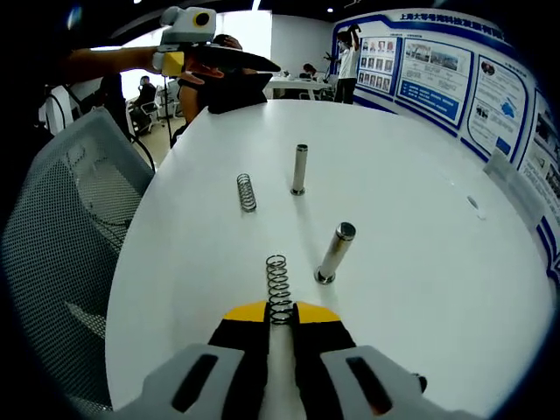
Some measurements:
> Estimate the camera's range to the tilted-looking pin at (334, 254). A rough figure will do. Use a full sentence.
The range from the camera to the tilted-looking pin at (334, 254) is 109 mm.
> Who's farther from the camera here, the surface at (283, 67) or the surface at (132, 200)? Use a full sentence.
Of the pair the surface at (283, 67) and the surface at (132, 200), the one farther out is the surface at (283, 67).
> Say the depth of the surface at (389, 333). A rough figure will do. Use a full sentence.
The range from the camera to the surface at (389, 333) is 102 mm.
> ok so the surface at (374, 299) and the surface at (355, 94), which one is further away from the camera in this shot
Use a full sentence.
In this photo, of the surface at (374, 299) and the surface at (355, 94), the more distant one is the surface at (355, 94).
> Work out how far the surface at (271, 273) is from the camera's viewpoint. A rough figure will do. Use a full sentence.
The estimated depth of the surface at (271, 273) from the camera is 139 mm.
> What is the direct line distance between the tilted-looking pin at (334, 254) and the surface at (132, 200)? A rough figure will do. Use a full sentence.
As the crow flies, the tilted-looking pin at (334, 254) to the surface at (132, 200) is 285 mm.
